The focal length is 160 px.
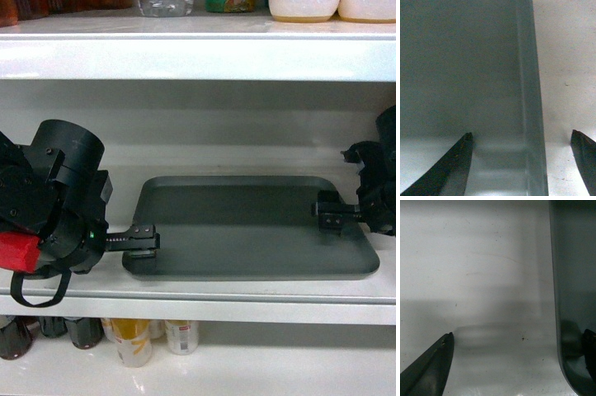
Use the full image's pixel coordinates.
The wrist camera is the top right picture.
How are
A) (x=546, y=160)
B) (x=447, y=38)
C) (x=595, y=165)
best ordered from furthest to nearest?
(x=447, y=38) → (x=546, y=160) → (x=595, y=165)

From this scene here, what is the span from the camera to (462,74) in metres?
0.111

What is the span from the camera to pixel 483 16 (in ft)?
0.384

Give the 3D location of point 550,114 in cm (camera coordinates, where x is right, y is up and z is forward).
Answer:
(3.3, -1.0, 10.2)

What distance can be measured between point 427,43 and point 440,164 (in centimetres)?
8.4

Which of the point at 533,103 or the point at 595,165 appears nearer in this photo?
the point at 595,165

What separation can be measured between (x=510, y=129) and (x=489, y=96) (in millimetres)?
24

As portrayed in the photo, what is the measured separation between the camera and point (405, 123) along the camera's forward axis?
10.8cm

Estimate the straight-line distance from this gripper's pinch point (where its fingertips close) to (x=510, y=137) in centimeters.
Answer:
0.6

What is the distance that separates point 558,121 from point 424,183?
79 millimetres

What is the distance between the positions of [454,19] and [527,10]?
52 mm

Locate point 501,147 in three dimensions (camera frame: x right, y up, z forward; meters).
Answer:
(0.002, -0.030, 0.099)

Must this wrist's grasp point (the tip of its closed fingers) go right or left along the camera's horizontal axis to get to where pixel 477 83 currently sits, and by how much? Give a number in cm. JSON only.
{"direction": "left", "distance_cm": 2.7}

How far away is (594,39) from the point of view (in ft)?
0.363

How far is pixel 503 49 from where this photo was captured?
112mm

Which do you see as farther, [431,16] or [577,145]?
[431,16]

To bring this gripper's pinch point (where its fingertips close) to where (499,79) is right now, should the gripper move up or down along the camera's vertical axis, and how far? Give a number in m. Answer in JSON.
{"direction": "up", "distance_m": 0.037}

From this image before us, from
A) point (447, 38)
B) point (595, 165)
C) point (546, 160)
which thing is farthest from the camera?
point (447, 38)

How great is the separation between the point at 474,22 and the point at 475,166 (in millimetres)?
96

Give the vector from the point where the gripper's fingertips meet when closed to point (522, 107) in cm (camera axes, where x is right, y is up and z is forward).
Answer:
(0.1, 1.8, 0.3)

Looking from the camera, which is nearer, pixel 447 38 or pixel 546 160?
pixel 546 160

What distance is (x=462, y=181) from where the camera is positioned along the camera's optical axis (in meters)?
0.083

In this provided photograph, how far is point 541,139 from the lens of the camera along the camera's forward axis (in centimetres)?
9.9

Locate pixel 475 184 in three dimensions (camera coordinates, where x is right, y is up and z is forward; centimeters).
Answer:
(-1.3, -5.1, 9.7)

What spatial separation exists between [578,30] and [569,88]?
4.2 centimetres

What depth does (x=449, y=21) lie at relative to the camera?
0.119 m

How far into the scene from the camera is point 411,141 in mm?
105
